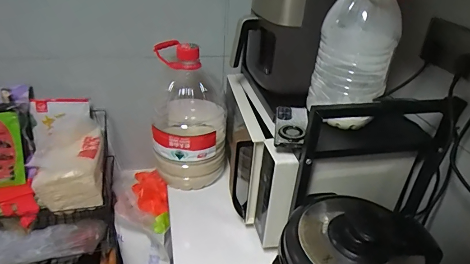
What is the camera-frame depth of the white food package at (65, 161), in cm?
99.4
